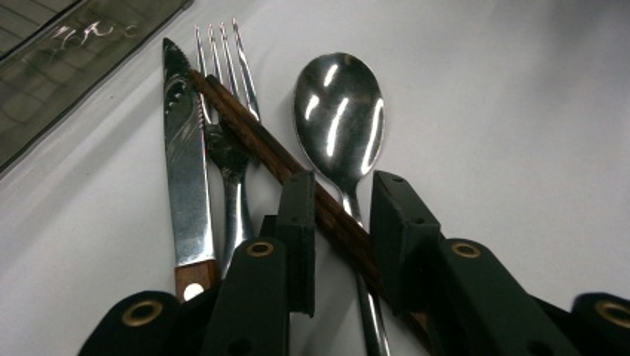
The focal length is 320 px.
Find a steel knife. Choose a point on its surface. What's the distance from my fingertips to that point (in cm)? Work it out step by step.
Where the fingertips would meet: pixel (344, 196), depth: about 11.2 cm
Steel knife: pixel (198, 275), depth: about 10.0 cm
Forward = object depth - fingertip depth = 10.0 - 11.2 = -1.2 cm
Right of the fingertips: about -4.6 cm
Down from the fingertips: about 2.4 cm
Straight-line distance = sqrt(forward^2 + right^2 + down^2) = sqrt((-1.2)^2 + (-4.6)^2 + 2.4^2) = 5.3 cm
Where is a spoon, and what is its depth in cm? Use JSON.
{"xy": [338, 106], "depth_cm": 10.8}
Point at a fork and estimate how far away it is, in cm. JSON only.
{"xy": [226, 152], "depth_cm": 12.3}
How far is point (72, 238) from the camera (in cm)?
11.2
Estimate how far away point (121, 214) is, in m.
0.116
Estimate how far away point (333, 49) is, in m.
0.152
